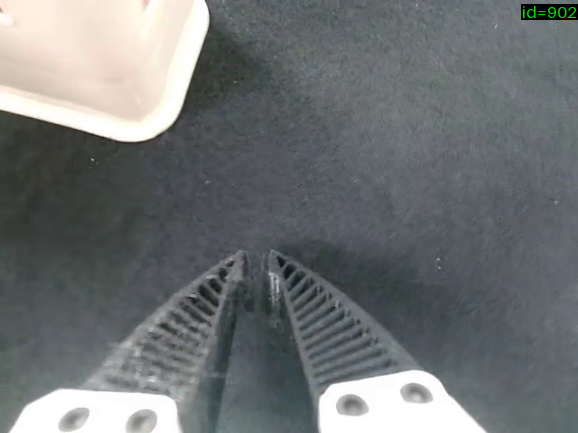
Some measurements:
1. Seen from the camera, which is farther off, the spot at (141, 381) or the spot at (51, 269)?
The spot at (51, 269) is deeper.
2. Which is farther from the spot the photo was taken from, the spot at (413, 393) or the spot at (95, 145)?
I think the spot at (95, 145).
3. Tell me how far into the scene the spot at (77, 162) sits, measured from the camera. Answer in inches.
Roughly 5.5 inches.
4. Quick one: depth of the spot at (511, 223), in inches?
Maybe 5.8 inches.
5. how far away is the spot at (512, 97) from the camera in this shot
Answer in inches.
Close to 6.3 inches.
